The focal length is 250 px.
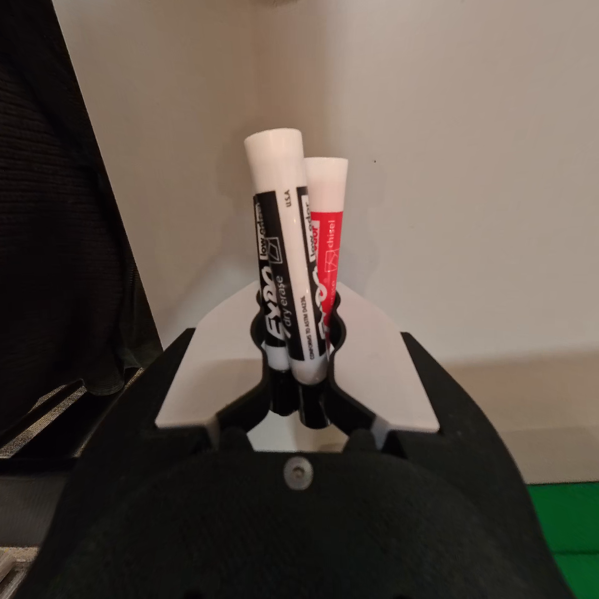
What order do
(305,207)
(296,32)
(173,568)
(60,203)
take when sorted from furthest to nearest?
(60,203)
(296,32)
(305,207)
(173,568)

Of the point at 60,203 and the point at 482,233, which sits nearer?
the point at 482,233

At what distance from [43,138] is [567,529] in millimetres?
469

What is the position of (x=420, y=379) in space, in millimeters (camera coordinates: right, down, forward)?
(37, 24, 76)

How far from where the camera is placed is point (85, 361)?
0.844 ft

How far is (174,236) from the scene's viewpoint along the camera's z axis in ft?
0.570

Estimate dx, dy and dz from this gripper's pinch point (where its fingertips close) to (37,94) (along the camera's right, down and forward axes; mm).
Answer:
(-173, -128, 20)

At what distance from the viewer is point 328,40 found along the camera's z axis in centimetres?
13.2

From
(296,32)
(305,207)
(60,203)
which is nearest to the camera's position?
(305,207)

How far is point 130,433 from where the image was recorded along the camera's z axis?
6.1cm

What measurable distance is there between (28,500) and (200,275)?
9.38 inches

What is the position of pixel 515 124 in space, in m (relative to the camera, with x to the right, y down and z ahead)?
(0.119, -0.097, 0.138)

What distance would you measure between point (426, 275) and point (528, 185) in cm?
7.4

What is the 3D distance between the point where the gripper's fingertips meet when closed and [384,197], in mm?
78

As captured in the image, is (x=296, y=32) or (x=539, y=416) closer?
(x=296, y=32)

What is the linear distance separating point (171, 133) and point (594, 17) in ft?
0.737

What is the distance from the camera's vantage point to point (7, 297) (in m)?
0.166

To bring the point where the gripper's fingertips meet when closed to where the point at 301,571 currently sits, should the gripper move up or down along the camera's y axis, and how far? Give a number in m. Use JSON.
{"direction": "down", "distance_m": 0.049}

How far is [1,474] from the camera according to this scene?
20.3 cm

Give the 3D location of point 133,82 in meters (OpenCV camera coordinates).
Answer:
(-0.096, -0.124, 0.144)

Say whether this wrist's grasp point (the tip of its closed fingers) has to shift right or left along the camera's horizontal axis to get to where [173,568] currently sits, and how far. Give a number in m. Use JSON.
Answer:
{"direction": "left", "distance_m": 0.019}

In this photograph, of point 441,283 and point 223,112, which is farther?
point 441,283

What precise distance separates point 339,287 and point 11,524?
0.355 metres

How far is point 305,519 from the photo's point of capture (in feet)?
0.146

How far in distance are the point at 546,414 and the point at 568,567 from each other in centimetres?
9.6

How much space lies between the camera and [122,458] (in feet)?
0.183

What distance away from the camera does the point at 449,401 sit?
0.070 meters
